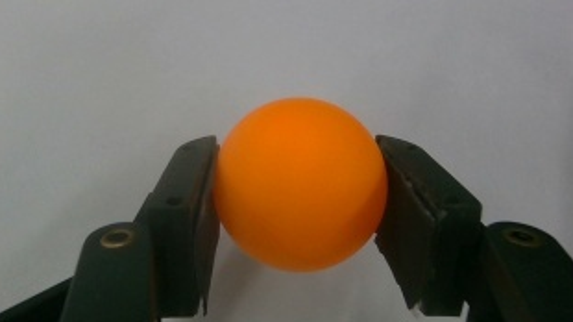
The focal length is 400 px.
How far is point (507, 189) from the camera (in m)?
0.163
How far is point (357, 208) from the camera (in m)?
0.074
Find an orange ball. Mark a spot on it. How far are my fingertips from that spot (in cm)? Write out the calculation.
Where the fingertips would meet: pixel (291, 171), depth ~ 11.4 cm
Orange ball: pixel (302, 176), depth ~ 7.0 cm
Forward = object depth - fingertip depth = 7.0 - 11.4 = -4.4 cm
Right of the fingertips ~ -0.2 cm
Down from the fingertips ~ -0.2 cm
Distance = sqrt(forward**2 + right**2 + down**2) = sqrt((-4.4)**2 + (-0.2)**2 + (-0.2)**2) = 4.4 cm
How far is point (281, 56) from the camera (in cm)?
18.3
